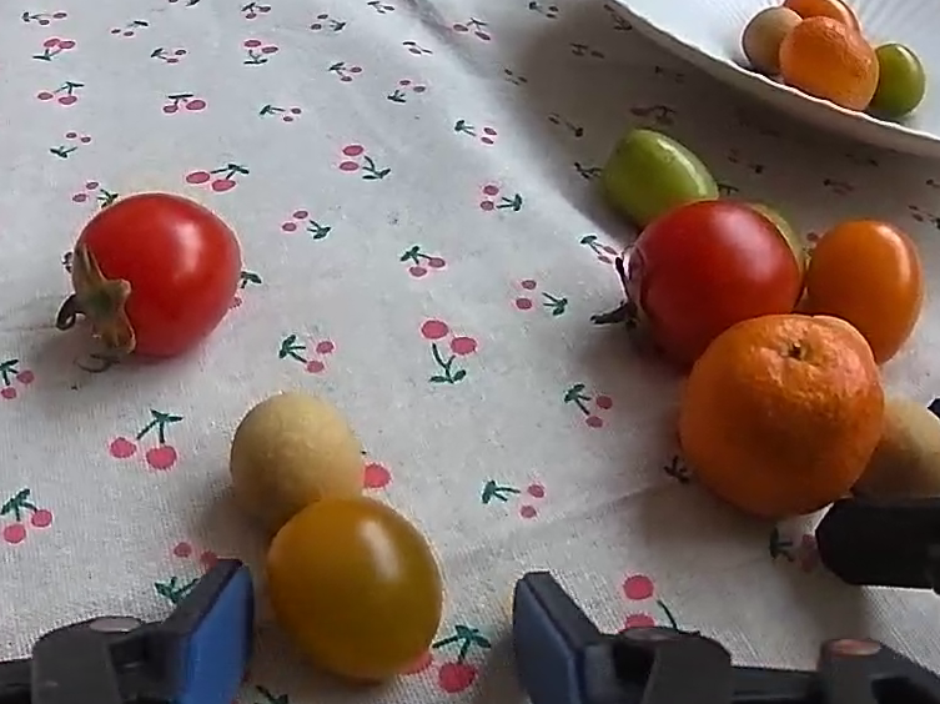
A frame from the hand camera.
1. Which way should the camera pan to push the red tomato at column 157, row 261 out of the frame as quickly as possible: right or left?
right
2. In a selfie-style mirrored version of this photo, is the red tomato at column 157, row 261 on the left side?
no
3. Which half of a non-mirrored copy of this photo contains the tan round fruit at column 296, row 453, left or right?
left
